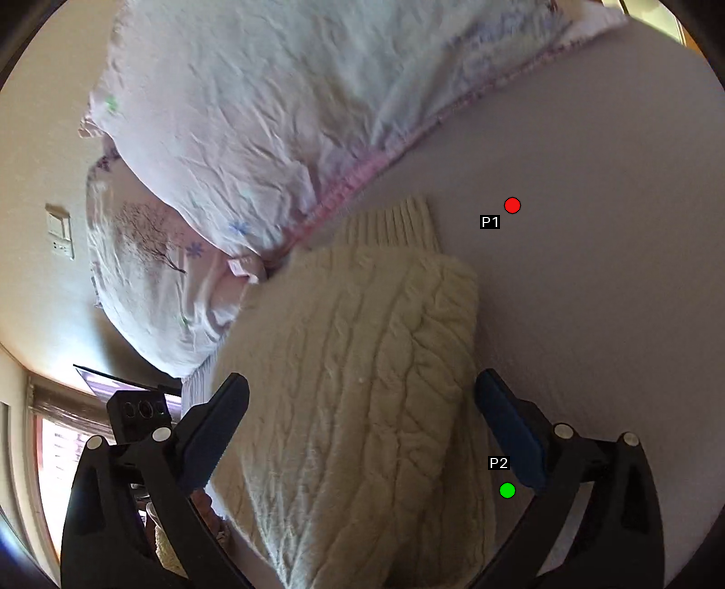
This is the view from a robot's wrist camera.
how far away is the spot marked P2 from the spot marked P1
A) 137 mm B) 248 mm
A
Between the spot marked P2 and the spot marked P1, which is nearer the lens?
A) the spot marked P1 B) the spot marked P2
B
